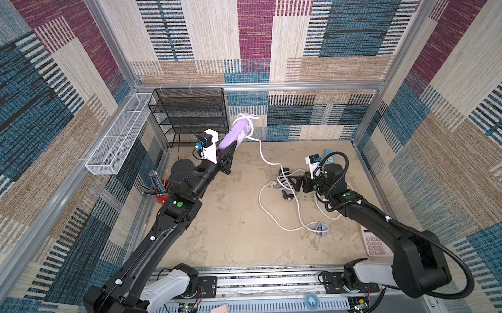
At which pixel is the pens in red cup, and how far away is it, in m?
(158, 186), 0.914 m
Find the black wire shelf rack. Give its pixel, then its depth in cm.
(178, 111), 108.4 cm
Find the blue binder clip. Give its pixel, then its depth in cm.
(320, 228), 87.0 cm
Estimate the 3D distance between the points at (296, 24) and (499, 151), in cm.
74.5
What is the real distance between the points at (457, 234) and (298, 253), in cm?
53.5
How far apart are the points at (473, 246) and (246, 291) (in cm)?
74.5
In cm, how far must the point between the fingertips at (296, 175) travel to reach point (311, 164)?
11.5
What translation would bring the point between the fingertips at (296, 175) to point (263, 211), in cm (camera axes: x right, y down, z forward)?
-14.2, 17.2, 6.5
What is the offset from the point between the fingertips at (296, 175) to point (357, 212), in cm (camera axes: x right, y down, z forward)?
11.2, 8.8, -29.2
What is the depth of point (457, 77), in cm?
63.0
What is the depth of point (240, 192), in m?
1.02
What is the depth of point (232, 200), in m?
0.99
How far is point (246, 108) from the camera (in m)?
1.09
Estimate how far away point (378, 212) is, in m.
0.55
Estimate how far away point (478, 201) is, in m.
0.58
